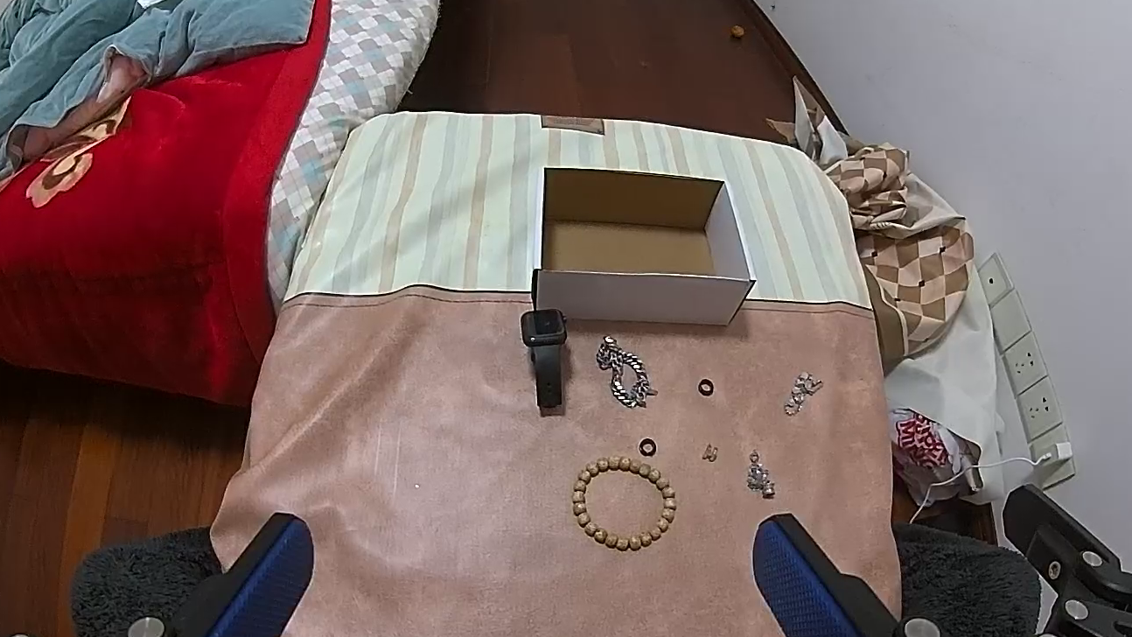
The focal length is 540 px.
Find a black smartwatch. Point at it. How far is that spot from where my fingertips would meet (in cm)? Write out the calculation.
Where the fingertips would meet: at (529, 499), depth: about 13.1 cm
Black smartwatch: at (542, 329), depth: about 41.0 cm
Forward = object depth - fingertip depth = 41.0 - 13.1 = 27.9 cm
Right of the fingertips: about 1.0 cm
Down from the fingertips: about -5.8 cm
Distance = sqrt(forward^2 + right^2 + down^2) = sqrt(27.9^2 + 1.0^2 + (-5.8)^2) = 28.5 cm
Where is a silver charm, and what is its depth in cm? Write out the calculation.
Pixel: (611, 356)
Opposite edges: (606, 336), (642, 407)
Size in pixels = sqrt((642 - 606)^2 + (407 - 336)^2) = 80 px
Real size: about 6.8 cm
Distance from the camera = focal length * real size / size in pixels = 540 * 6.8 / 80 = 45.9 cm
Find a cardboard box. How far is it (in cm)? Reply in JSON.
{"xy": [625, 246], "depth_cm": 50.8}
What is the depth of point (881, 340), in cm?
76.4
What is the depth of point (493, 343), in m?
0.458
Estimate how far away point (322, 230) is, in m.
0.514
